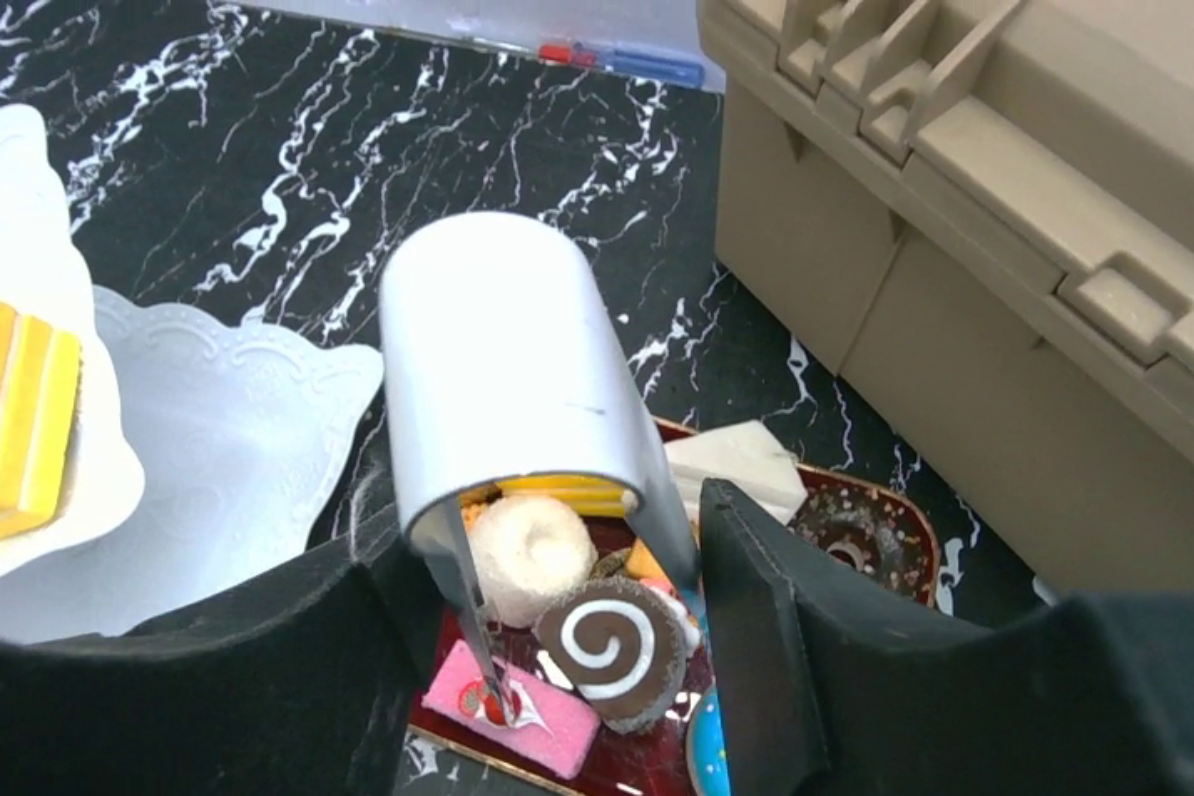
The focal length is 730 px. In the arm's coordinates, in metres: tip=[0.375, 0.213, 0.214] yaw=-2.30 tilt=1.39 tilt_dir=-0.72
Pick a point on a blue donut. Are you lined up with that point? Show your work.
Blue donut: pixel (706, 760)
Going straight down, the gripper lands at: (573, 494)
Offset right in the picture ≈ 0.036 m
Offset up in the picture ≈ -0.039 m
Picture right, in the arm's axes = (cos(yaw), sin(yaw)) = (cos(-2.30), sin(-2.30)) = (-0.666, -0.746)
Picture up, in the arm's axes = (-sin(yaw), cos(yaw)) = (0.746, -0.666)
Move = offset right × picture right + offset up × picture up = 0.036 × (-0.666, -0.746) + (-0.039) × (0.746, -0.666) = (-0.053, -0.001) m
Target = tip + move = (0.375, 0.213) + (-0.053, -0.001) = (0.322, 0.212) m
Distance to move = √((-0.053)² + (-0.001)²) = 0.053 m
Lined up (within 0.02 m)? 0.053 ≥ 0.02, so no
